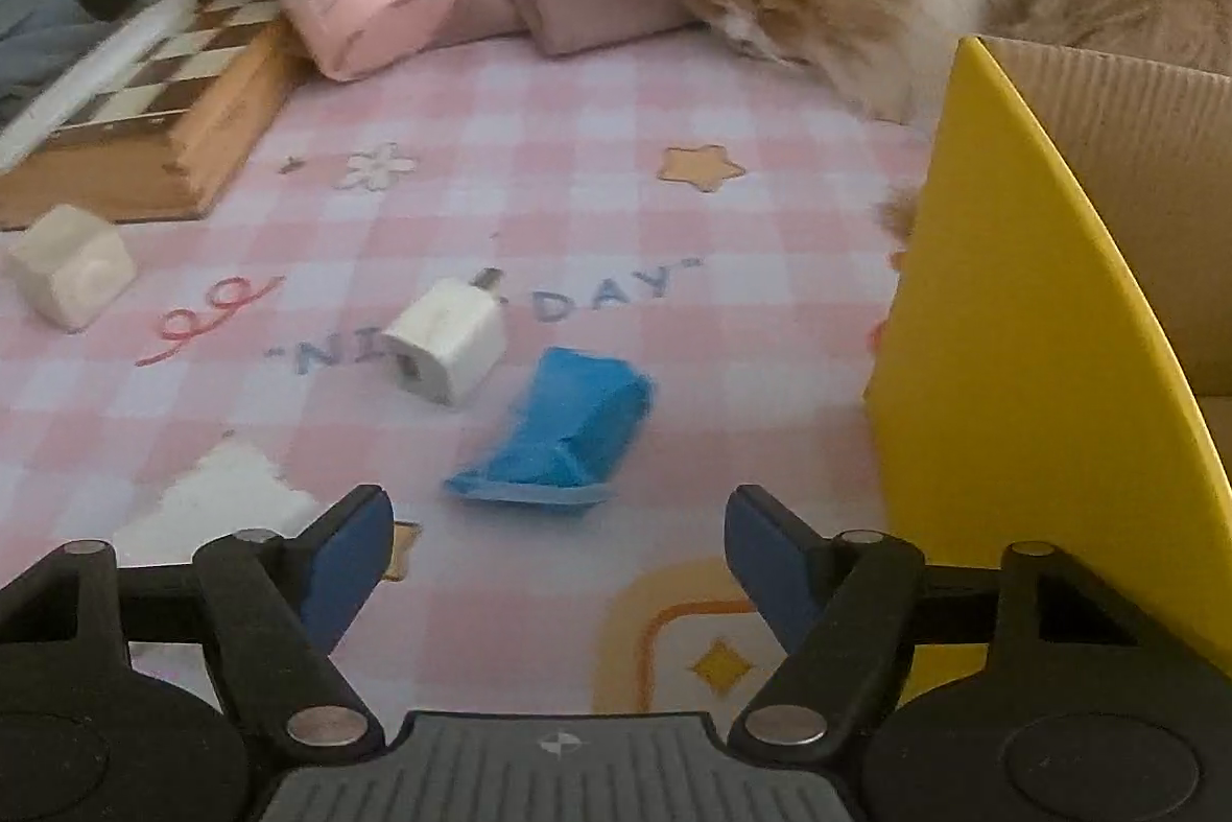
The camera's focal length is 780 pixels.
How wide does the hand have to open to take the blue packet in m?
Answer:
Best guess: 0.033 m.
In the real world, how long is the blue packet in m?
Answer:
That's around 0.048 m.
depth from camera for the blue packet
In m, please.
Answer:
Its depth is about 0.199 m.
